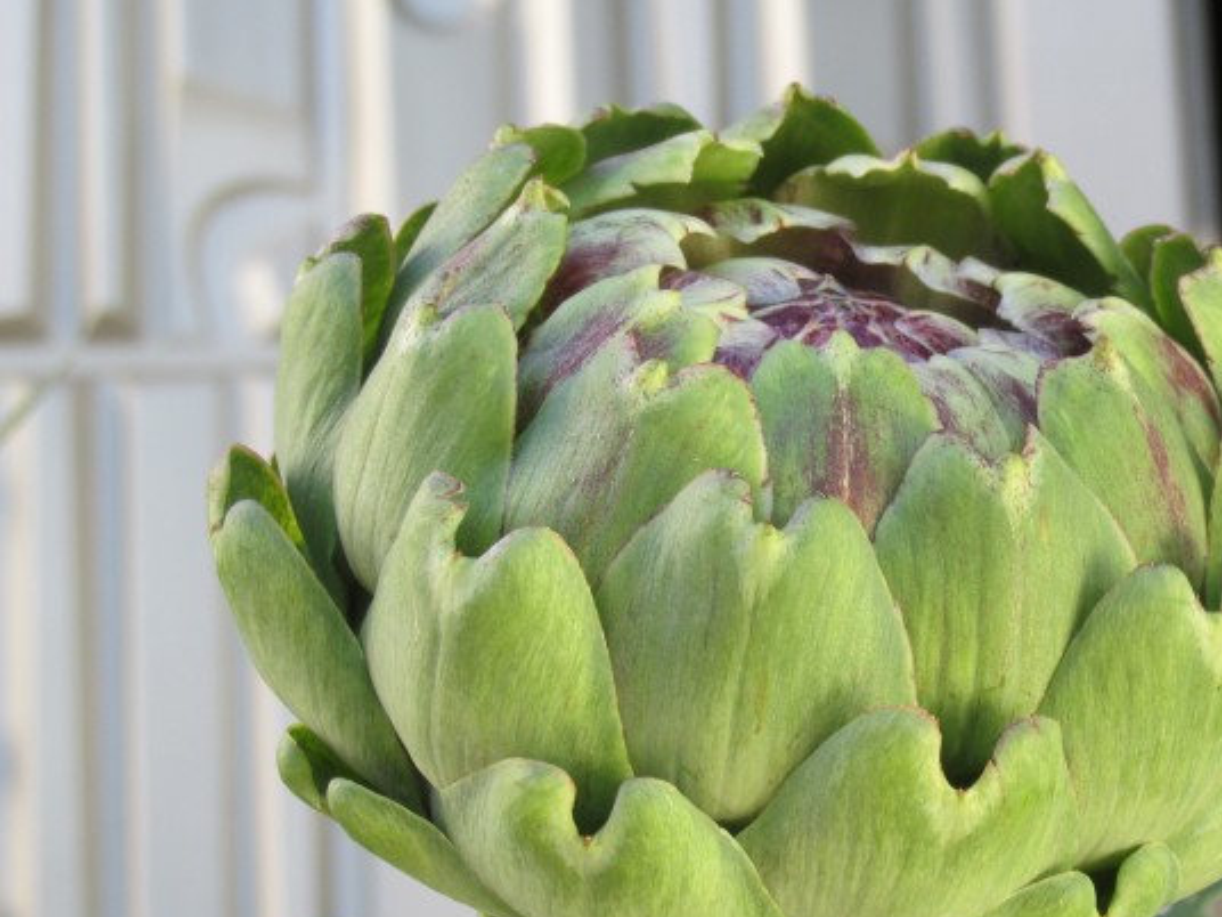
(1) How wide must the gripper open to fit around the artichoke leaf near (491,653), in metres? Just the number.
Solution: 0.022
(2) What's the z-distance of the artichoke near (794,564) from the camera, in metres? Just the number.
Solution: 0.336
